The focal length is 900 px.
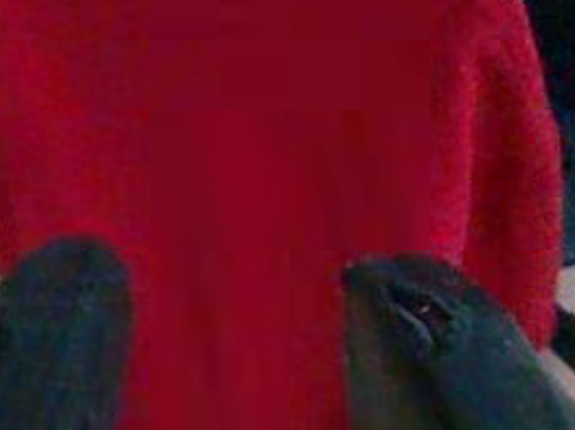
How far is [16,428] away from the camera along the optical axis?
0.07 metres

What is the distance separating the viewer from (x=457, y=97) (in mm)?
302

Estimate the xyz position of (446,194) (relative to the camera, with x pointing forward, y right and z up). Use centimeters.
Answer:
(31.9, 5.4, 0.7)

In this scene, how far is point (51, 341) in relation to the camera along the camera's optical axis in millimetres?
73

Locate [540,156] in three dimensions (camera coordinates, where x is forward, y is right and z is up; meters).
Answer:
(0.311, 0.083, 0.019)

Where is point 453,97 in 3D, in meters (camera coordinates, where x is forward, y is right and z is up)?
(0.302, 0.053, 0.038)

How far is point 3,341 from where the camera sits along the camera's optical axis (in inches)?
2.91

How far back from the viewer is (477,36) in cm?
29.1

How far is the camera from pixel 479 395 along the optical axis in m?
0.07

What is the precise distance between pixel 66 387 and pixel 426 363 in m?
0.03

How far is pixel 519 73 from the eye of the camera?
0.29 m

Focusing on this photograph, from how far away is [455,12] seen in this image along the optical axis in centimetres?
28.9

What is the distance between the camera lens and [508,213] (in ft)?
1.08
